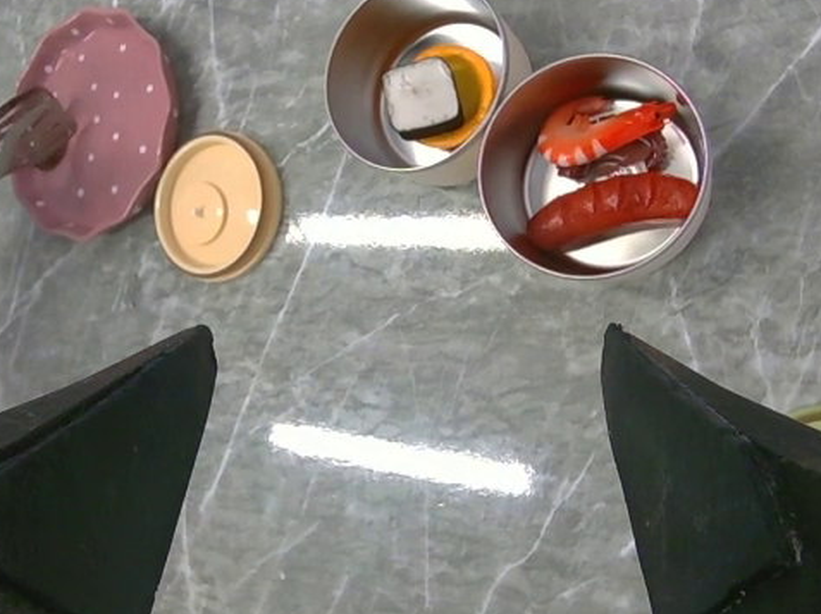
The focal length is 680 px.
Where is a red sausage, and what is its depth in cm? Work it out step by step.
Location: (580, 215)
Endpoints: (604, 181), (616, 226)
Apparent size = √((616 − 604)² + (226 − 181)²) = 47 px
True size ≈ 2.5 cm
Depth = focal length × true size / apparent size = 680 × 2.5 / 47 = 36.2 cm
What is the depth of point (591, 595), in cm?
38.8
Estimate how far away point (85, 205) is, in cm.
57.3
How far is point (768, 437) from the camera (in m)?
0.086
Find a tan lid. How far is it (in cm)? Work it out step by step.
Location: (217, 198)
Endpoints: (218, 133), (218, 279)
Apparent size = 279 − 133 = 146 px
True size ≈ 11.0 cm
Depth = focal length × true size / apparent size = 680 × 11.0 / 146 = 51.2 cm
